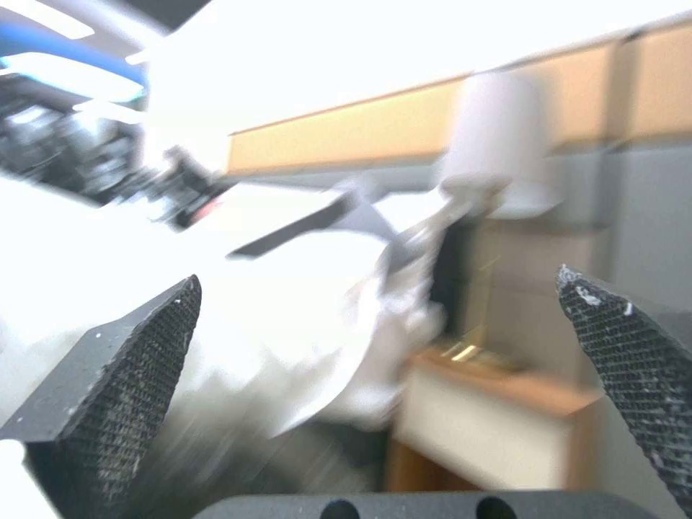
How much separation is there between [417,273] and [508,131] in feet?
1.084

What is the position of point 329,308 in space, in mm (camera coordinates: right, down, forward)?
(-27, 59, 561)

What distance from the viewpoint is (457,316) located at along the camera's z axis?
103.4 centimetres

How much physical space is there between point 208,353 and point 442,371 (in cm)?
47.7

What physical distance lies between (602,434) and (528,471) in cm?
29.7

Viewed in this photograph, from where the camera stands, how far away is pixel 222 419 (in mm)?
464

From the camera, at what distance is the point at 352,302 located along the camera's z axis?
588 mm

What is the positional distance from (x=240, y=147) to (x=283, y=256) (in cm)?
174.9

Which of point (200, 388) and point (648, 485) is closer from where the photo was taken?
point (200, 388)

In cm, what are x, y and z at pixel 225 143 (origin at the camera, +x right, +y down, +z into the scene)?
(-79.3, -57.1, 227.9)

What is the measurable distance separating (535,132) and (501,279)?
0.331 meters

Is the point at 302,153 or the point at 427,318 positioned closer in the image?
the point at 427,318

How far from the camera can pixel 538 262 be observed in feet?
3.082

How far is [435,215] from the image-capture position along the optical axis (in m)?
1.021

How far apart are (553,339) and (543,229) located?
0.720 feet

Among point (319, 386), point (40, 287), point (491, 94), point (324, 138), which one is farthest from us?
point (324, 138)

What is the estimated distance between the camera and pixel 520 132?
0.801 m

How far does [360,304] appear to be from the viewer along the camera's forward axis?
601mm

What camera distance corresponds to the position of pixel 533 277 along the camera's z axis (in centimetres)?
94.8

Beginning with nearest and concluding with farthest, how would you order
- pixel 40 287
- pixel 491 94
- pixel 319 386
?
1. pixel 40 287
2. pixel 319 386
3. pixel 491 94

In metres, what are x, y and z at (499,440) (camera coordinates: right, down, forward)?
(0.288, 0.255, 0.653)

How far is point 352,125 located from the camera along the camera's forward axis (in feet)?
5.035

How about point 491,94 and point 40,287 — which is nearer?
point 40,287
